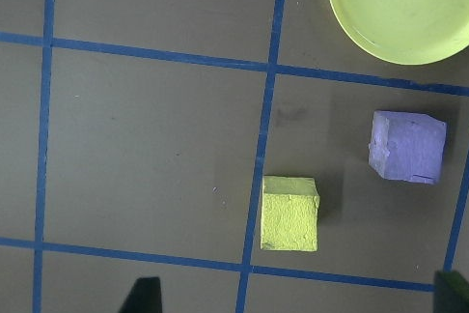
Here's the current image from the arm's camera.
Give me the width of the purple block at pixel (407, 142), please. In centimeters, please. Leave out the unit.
7.4
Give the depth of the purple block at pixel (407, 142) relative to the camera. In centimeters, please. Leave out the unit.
43.7
